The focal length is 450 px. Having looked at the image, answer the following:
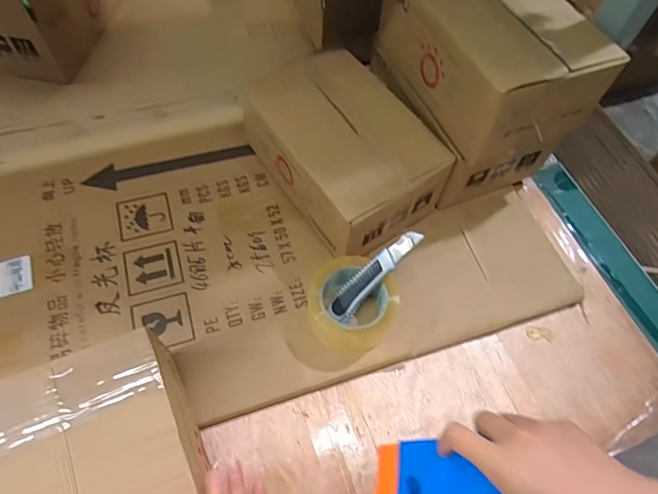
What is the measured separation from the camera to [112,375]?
16.19 inches

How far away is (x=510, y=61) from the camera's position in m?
0.478

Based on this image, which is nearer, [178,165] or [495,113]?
[495,113]

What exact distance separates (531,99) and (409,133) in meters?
0.148

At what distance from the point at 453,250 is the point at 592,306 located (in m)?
0.203

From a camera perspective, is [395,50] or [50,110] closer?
[395,50]

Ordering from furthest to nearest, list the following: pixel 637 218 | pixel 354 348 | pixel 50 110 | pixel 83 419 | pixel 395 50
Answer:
pixel 637 218 > pixel 50 110 > pixel 395 50 > pixel 354 348 > pixel 83 419

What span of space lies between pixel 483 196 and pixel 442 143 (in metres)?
0.150

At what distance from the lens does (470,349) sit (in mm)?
580

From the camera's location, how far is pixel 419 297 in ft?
1.952

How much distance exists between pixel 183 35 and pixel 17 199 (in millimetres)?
437

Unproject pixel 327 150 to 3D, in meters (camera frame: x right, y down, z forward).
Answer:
(-0.002, -0.121, 0.569)

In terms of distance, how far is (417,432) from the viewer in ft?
1.726

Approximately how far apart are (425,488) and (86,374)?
312 mm

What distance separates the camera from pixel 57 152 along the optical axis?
68.3 centimetres

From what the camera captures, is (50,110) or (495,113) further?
(50,110)

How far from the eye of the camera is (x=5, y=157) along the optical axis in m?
0.672

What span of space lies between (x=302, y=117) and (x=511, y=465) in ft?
1.490

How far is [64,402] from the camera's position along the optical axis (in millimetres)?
392

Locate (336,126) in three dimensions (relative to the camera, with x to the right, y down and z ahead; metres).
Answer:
(0.009, -0.156, 0.585)

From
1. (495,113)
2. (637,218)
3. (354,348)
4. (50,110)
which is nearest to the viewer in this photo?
(495,113)

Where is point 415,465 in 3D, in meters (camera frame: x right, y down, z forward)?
(0.072, 0.182, 0.374)

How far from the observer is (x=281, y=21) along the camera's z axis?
0.876m
